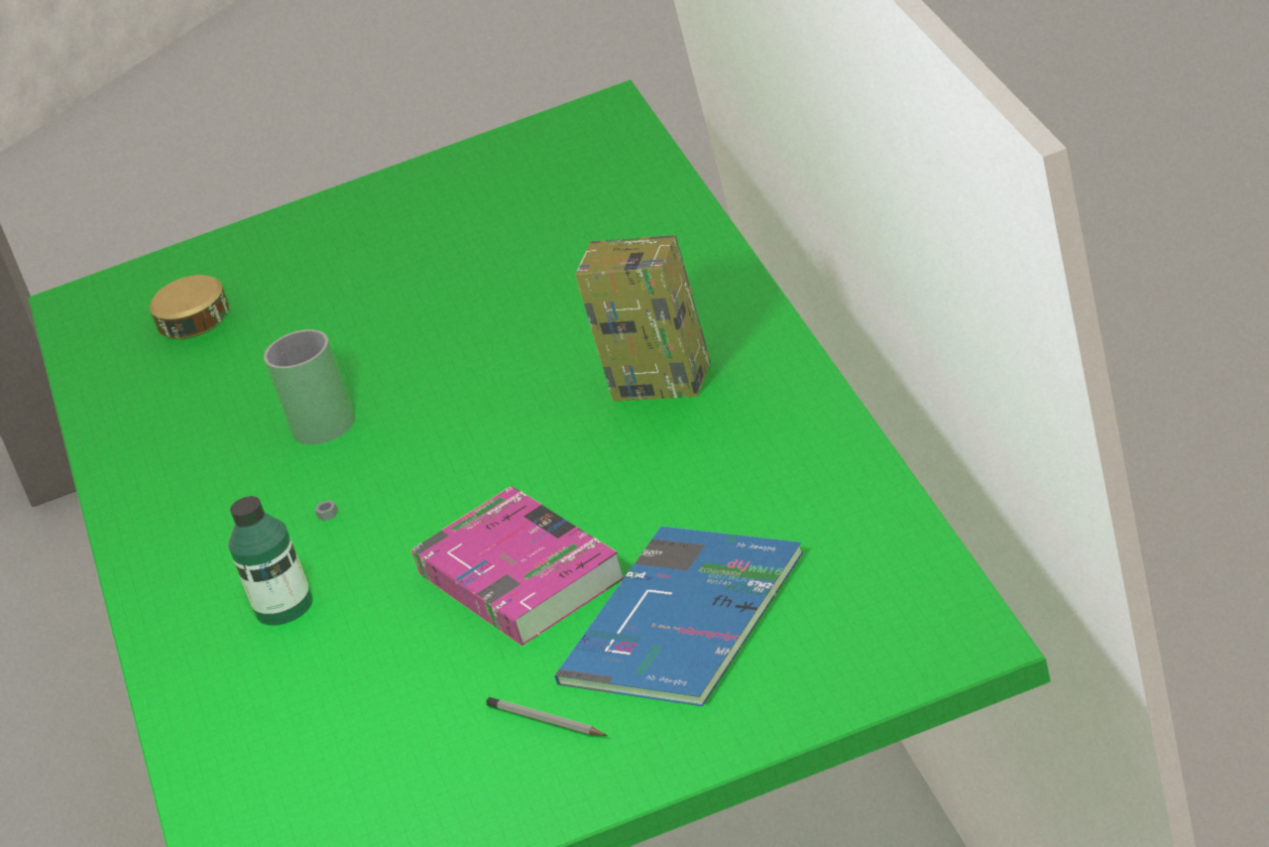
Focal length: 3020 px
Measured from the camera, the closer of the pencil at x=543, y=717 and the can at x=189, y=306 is the pencil.
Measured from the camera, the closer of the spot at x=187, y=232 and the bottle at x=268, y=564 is the bottle at x=268, y=564.
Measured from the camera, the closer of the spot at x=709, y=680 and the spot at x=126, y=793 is the spot at x=709, y=680.
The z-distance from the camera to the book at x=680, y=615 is 2.73 meters.
